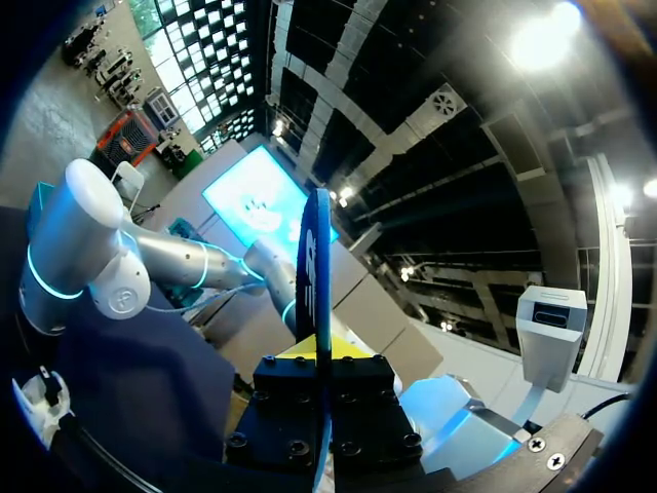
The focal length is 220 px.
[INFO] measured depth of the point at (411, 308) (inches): 357
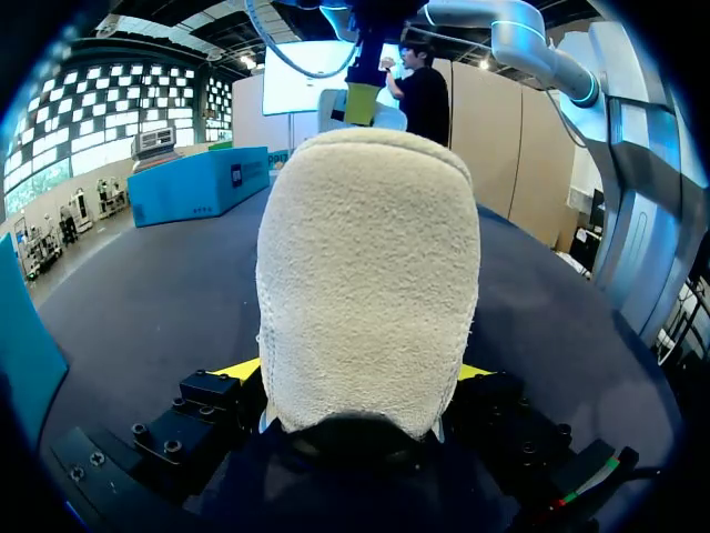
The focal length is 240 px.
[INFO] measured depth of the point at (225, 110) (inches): 167
